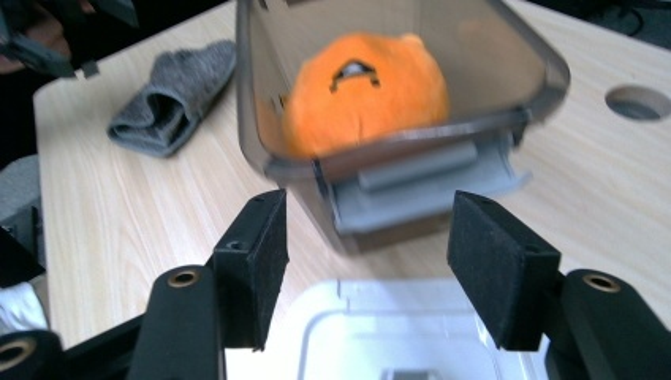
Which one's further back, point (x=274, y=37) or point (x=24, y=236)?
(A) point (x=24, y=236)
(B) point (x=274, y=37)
(A) point (x=24, y=236)

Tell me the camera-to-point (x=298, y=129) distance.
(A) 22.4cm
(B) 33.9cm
(A) 22.4cm

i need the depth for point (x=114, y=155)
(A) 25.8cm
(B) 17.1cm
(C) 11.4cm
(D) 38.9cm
(D) 38.9cm

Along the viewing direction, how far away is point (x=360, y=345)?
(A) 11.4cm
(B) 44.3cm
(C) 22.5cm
(C) 22.5cm

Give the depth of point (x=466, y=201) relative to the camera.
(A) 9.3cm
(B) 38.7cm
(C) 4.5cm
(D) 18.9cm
(A) 9.3cm

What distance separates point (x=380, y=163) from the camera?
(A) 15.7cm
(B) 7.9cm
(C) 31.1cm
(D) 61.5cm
(A) 15.7cm

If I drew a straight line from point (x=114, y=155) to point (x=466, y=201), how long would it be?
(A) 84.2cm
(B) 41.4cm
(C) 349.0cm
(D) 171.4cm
(B) 41.4cm

